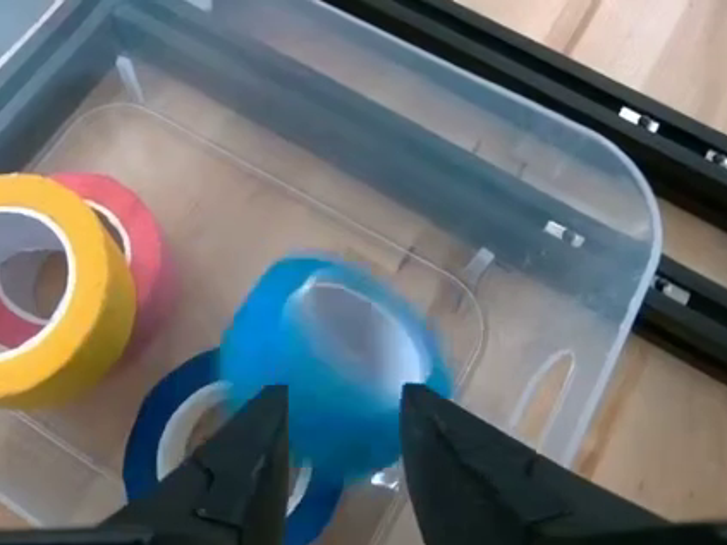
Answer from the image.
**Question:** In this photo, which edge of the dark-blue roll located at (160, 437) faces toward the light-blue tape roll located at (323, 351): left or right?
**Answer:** right

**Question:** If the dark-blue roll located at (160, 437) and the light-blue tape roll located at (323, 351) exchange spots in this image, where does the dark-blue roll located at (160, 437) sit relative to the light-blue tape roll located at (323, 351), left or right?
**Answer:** right

